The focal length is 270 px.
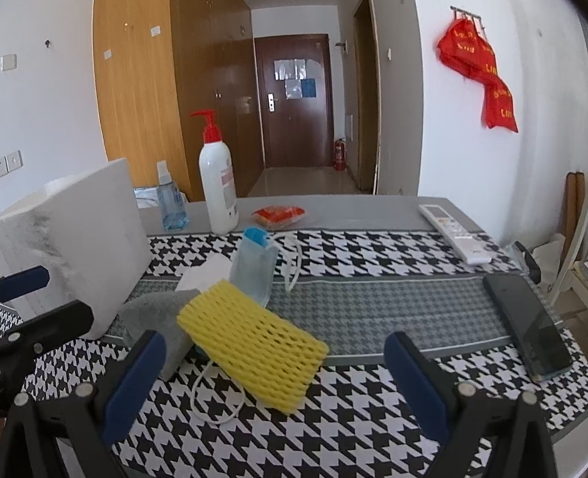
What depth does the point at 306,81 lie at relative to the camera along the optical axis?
3234 mm

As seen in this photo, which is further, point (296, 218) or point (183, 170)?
point (183, 170)

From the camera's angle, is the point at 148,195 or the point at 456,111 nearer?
the point at 456,111

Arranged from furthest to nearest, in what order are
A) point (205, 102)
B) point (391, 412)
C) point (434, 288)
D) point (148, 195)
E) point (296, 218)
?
point (205, 102)
point (148, 195)
point (296, 218)
point (434, 288)
point (391, 412)

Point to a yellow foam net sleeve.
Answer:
(256,347)

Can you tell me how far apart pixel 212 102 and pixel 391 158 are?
1344mm

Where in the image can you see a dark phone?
(528, 326)

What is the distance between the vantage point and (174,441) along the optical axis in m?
0.14

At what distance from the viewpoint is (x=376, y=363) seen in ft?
0.65

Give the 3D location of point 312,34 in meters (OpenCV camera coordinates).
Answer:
(0.320, -2.870, 2.876)

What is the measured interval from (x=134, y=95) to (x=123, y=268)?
143.6 centimetres

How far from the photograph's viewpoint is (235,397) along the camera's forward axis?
0.17m

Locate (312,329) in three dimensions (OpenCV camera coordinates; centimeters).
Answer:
(1.9, 8.5, 23.7)

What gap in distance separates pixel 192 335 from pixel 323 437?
120 mm

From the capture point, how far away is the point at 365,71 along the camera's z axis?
2197 millimetres

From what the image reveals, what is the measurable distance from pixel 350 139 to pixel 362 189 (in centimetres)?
78.3

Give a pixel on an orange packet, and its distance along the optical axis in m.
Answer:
(279, 215), 0.416 m

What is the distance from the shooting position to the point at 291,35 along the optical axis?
2893 millimetres

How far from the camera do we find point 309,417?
159 mm

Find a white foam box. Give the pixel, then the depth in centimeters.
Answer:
(71, 239), 18.5 centimeters

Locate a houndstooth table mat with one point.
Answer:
(361,416)

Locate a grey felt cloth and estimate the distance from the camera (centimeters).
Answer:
(157, 312), 19.9 centimeters

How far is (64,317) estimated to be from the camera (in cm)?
8.8
